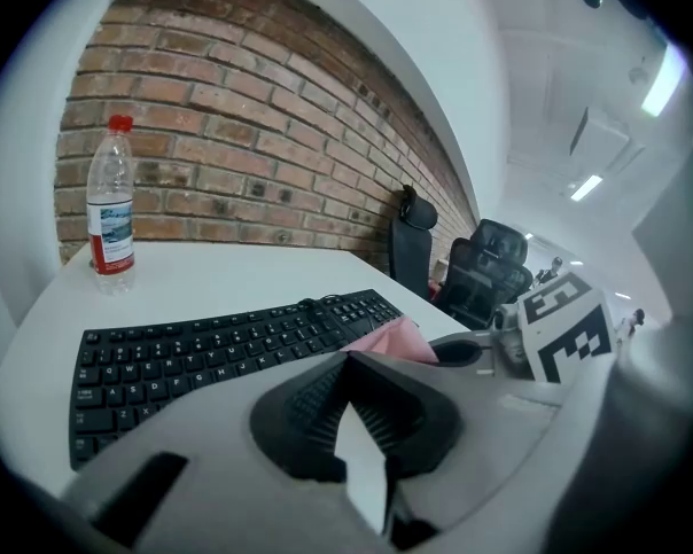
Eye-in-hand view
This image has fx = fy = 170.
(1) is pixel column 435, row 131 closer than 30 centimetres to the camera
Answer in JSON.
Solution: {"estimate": false}
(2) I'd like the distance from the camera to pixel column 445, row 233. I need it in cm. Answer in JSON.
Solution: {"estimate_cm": 152}
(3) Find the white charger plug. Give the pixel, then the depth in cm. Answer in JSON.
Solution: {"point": null, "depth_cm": null}
